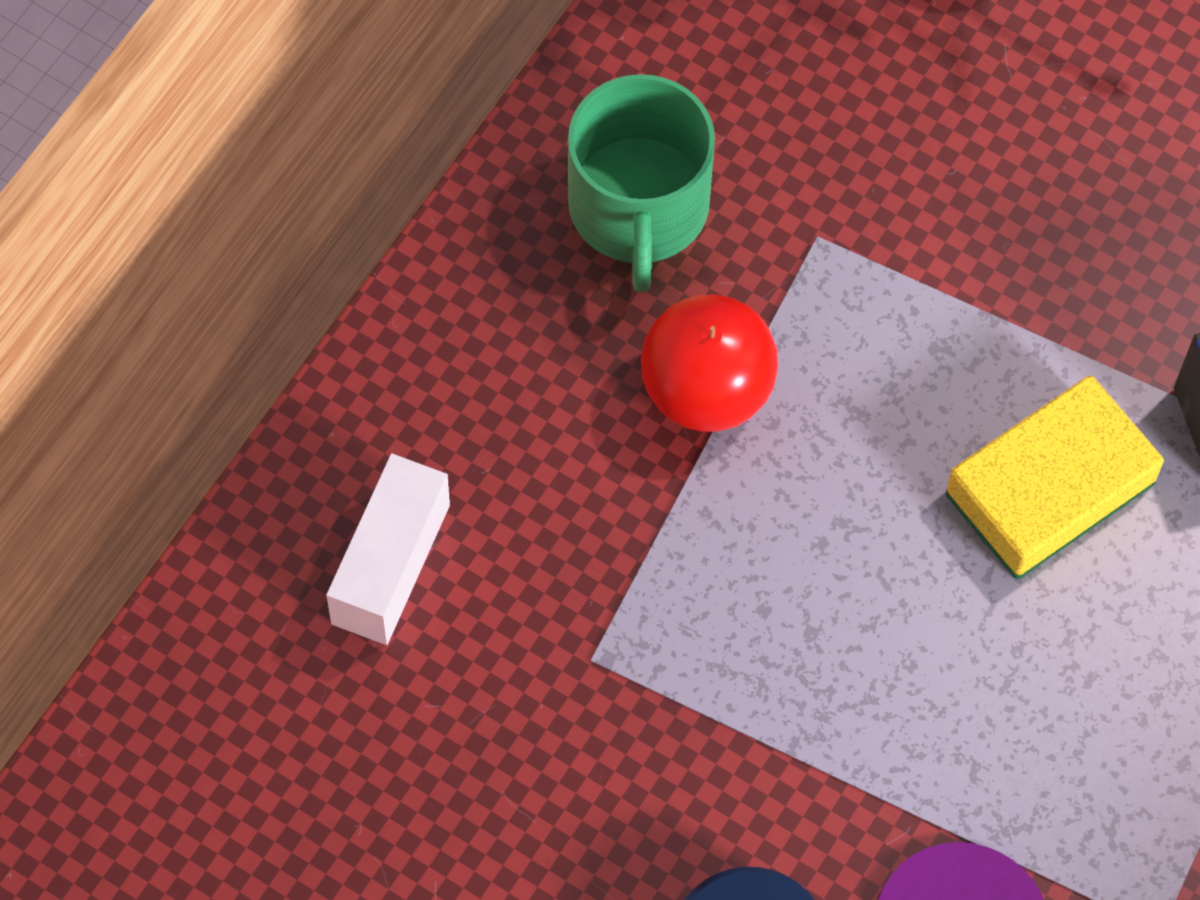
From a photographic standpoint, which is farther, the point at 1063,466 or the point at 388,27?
the point at 388,27

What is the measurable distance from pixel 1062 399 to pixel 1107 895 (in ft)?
0.929

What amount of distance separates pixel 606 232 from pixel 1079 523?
1.055 ft

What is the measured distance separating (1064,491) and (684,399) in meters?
0.219

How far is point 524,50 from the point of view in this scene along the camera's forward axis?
261.5 centimetres

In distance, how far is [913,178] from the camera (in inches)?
81.78

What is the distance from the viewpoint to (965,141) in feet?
6.849

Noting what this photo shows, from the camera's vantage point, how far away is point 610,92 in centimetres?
202.1

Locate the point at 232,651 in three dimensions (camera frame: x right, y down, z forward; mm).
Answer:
(-206, 113, 1953)

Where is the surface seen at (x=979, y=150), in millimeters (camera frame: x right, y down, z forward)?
(227, -179, 2085)

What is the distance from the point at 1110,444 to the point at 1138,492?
0.037m

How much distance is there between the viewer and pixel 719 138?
2086mm

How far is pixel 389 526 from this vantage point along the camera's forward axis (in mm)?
1935

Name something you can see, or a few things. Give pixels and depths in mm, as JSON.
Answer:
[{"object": "mug", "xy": [640, 170], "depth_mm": 2073}, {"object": "sponge", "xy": [1053, 477], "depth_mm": 1961}]

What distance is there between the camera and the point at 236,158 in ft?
7.188

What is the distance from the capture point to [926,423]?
2.012 m

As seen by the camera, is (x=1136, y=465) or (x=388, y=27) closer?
(x=1136, y=465)

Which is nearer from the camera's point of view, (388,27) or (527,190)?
(527,190)
